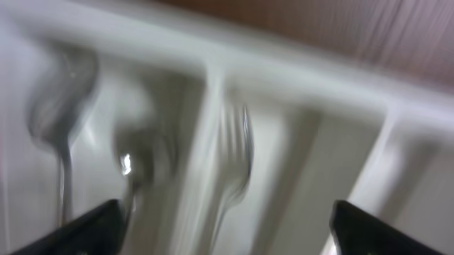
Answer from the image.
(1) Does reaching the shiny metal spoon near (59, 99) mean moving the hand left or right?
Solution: Left
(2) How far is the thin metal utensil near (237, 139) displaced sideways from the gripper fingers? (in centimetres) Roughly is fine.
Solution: 1 cm to the right
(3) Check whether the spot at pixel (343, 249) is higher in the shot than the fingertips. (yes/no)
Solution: No
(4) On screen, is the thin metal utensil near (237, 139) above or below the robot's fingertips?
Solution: Above
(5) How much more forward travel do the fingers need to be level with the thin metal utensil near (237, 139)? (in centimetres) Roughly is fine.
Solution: 9 cm
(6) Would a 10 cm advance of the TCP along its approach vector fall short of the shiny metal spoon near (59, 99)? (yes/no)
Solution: No
